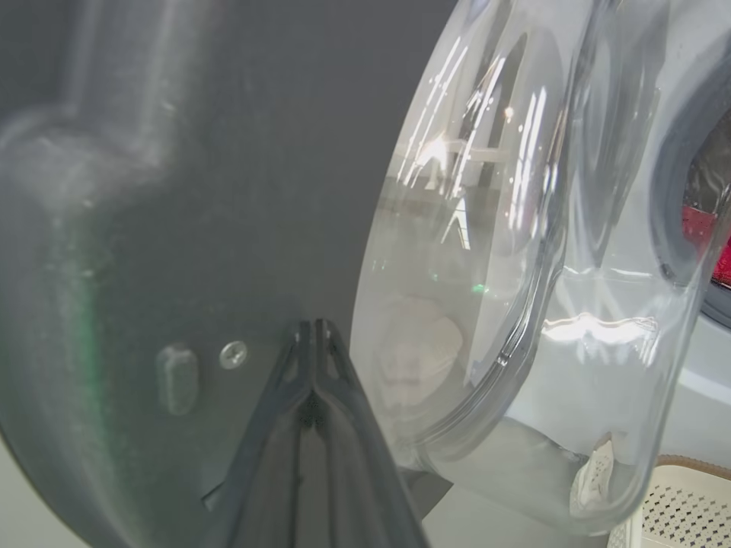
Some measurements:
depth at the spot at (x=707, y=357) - 42.2 cm
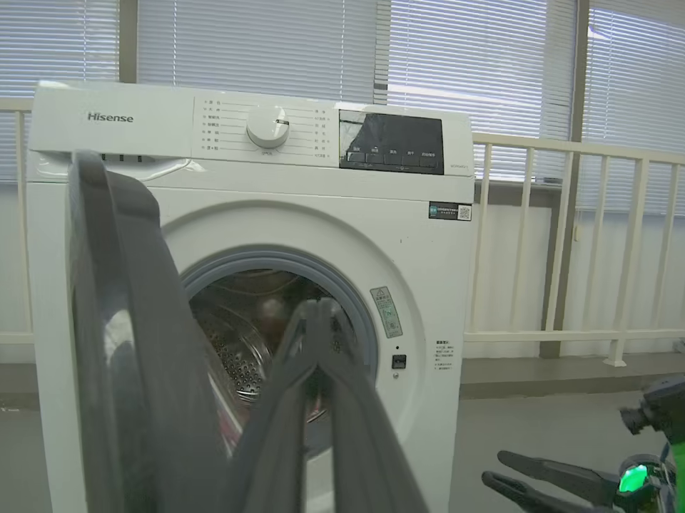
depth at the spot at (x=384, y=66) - 127.4 cm
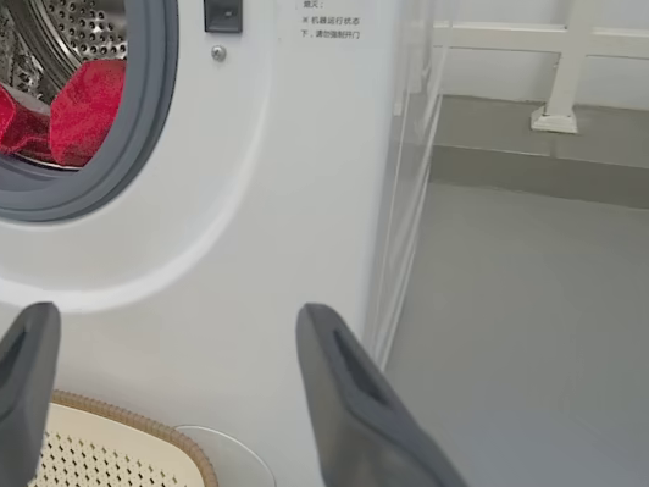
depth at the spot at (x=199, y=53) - 32.4 cm
